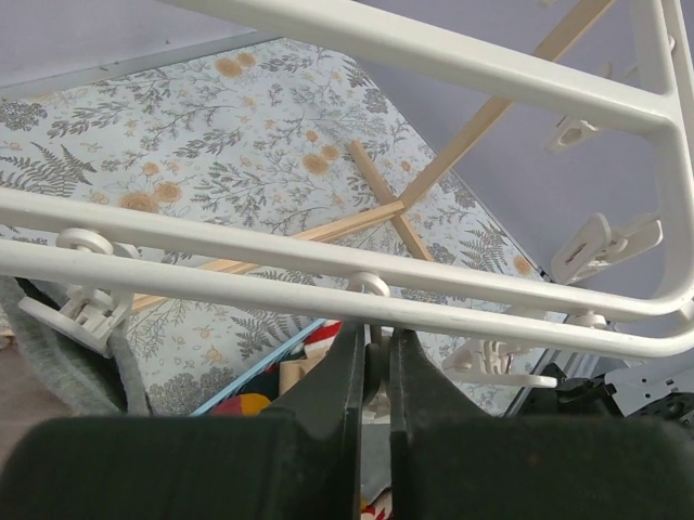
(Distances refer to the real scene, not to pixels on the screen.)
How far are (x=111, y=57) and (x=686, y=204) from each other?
2.321 ft

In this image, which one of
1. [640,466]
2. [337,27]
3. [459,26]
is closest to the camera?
[640,466]

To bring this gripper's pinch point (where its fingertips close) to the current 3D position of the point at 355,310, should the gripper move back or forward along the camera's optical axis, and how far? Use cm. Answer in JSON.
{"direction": "back", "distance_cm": 2.9}

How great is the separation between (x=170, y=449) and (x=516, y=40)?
2.673ft

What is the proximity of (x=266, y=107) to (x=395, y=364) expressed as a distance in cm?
69.8

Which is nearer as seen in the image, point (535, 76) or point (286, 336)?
point (535, 76)

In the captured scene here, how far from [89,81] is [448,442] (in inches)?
28.55

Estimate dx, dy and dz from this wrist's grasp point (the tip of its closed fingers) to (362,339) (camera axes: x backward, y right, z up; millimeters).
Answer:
(27, -7, 0)

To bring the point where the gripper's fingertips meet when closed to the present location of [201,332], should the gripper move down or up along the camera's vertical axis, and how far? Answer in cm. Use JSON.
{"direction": "down", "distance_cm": 6.1}

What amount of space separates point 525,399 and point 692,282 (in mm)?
597

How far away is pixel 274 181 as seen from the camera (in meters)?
0.680

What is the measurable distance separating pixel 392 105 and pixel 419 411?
2.816 feet

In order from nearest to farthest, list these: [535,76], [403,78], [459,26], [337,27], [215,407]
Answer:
[337,27], [535,76], [215,407], [459,26], [403,78]

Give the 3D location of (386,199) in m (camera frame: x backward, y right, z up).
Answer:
(-0.745, 0.065, 0.096)

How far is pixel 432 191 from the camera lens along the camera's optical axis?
0.811 metres

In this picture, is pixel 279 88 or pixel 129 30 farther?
pixel 279 88

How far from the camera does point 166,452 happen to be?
3.3 centimetres

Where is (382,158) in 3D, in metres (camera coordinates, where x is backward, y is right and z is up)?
(-0.795, 0.062, 0.172)

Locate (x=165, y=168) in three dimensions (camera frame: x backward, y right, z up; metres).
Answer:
(-0.618, -0.230, 0.117)

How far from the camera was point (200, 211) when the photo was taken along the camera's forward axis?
2.003 feet

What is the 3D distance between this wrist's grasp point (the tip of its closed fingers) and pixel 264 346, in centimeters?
43.8

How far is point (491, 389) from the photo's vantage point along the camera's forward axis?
67.5 centimetres

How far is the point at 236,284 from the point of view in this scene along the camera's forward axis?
116mm

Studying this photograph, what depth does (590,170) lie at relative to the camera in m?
0.729

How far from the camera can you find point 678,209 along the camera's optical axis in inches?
6.14

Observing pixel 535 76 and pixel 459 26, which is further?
pixel 459 26

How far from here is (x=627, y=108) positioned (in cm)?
15.9
